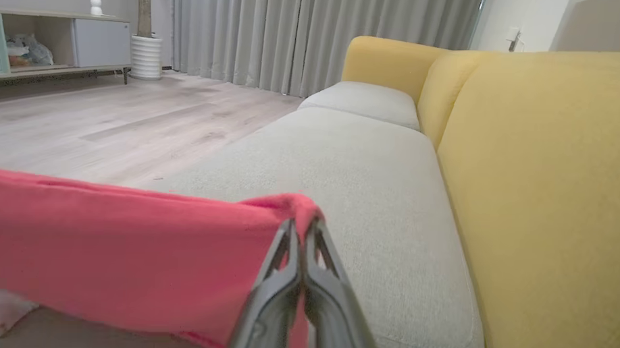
Please report the distance between the lens and the light wood floor seen at (89, 121). Give it in m.

Looking through the camera, the light wood floor seen at (89, 121) is about 1.77 metres away.

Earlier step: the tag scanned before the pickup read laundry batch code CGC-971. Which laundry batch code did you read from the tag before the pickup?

The laundry batch code was CGC-971.

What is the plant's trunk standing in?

A white ribbed pot

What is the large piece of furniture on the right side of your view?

It is a sofa with grey seat cushions and a yellow back.

The mustard-yellow backrest seen at (582, 203) and the point at (494, 44): how much farther off is the second one (m)?

Measured from the camera, the point at (494, 44) sits behind the mustard-yellow backrest seen at (582, 203) by 1.77 metres.

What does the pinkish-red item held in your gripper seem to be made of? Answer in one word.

Fabric

